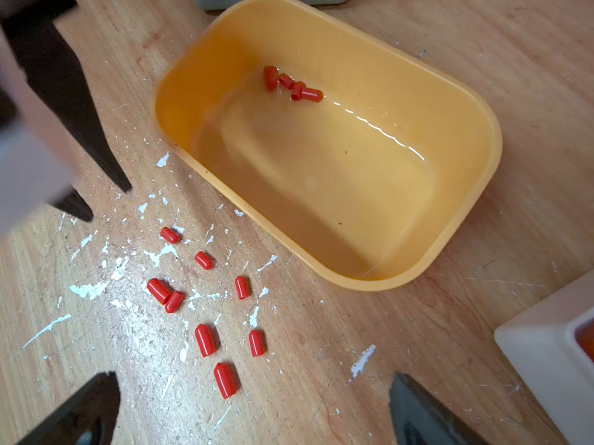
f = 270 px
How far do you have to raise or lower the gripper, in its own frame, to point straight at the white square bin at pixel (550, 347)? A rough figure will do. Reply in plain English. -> The TCP, moving up or down in the gripper's own frame to center on the white square bin at pixel (550, 347), needs to go 30 millimeters down.
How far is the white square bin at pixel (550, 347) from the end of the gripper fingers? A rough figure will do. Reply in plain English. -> The separation between the fingertips and the white square bin at pixel (550, 347) measures 169 millimeters.
